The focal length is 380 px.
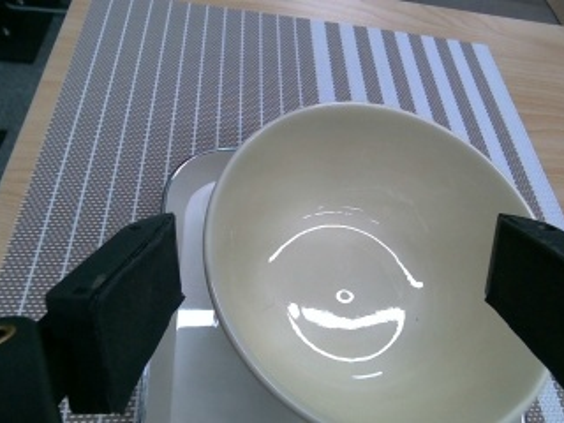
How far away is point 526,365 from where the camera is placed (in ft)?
0.367

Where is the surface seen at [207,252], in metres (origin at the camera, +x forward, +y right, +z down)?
(0.097, -0.019, 0.010)

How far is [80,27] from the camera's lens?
247 millimetres

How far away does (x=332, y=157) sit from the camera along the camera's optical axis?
0.533 ft

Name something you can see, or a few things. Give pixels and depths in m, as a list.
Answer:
- striped mat [145,87]: 0.230 m

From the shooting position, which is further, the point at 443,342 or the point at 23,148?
the point at 23,148

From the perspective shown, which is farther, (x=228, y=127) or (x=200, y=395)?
(x=228, y=127)

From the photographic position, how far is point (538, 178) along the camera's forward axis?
0.242m

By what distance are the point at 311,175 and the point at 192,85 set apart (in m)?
0.116

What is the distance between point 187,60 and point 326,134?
0.138 m

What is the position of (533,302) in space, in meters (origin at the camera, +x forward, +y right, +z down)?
(0.079, 0.054, 0.019)

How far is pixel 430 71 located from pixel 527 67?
0.306 ft

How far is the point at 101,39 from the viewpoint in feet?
0.801

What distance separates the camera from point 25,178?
0.191 m

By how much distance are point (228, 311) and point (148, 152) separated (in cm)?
13.0

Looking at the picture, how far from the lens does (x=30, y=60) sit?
3.548ft

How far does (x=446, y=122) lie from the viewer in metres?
0.255

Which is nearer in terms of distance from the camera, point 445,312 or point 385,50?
point 445,312
